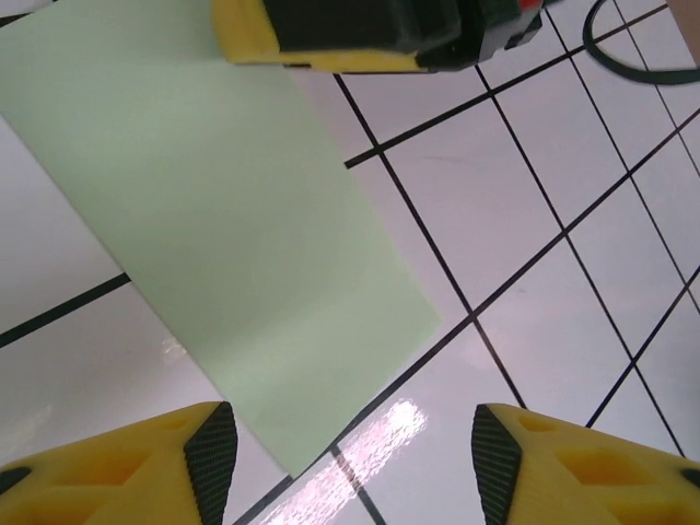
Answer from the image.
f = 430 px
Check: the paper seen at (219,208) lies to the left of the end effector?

yes

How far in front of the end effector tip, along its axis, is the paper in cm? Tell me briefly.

Still 10.1 cm.

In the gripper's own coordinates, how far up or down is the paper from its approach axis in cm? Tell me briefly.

Looks like 1.4 cm up.

